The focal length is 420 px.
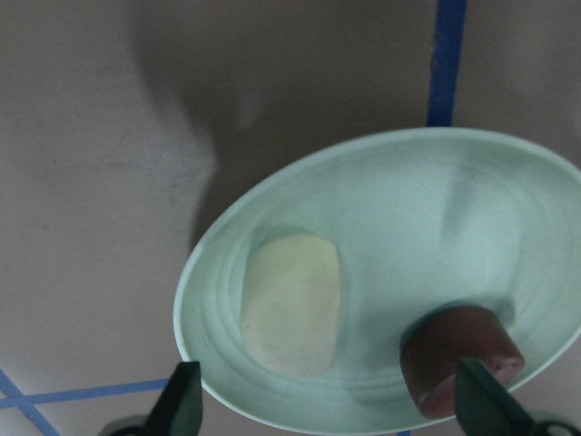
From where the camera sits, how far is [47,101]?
14.7 cm

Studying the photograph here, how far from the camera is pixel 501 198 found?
0.603ft

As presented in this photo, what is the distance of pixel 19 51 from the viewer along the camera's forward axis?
13.7cm

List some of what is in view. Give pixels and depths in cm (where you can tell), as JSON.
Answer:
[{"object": "brown bun", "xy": [462, 352]}, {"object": "cream bun", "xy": [292, 304], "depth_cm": 16.7}]

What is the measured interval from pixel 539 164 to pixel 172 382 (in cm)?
14.7

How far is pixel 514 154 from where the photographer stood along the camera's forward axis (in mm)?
151

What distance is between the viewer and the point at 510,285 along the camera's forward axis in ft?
0.717

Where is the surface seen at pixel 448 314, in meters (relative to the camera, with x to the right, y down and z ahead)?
(0.081, 0.052, 0.221)

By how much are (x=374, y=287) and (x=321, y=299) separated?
0.175 feet

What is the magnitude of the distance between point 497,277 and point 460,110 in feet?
0.323

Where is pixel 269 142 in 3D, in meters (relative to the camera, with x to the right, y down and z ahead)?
(-0.010, -0.029, 0.163)

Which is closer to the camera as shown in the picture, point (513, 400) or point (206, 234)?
point (513, 400)

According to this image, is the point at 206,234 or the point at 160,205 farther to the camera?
the point at 160,205

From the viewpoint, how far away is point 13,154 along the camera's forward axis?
0.158 m

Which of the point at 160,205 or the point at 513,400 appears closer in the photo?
the point at 513,400

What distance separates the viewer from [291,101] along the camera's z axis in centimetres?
15.4

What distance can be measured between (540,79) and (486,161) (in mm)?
35

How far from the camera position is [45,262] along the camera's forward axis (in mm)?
190
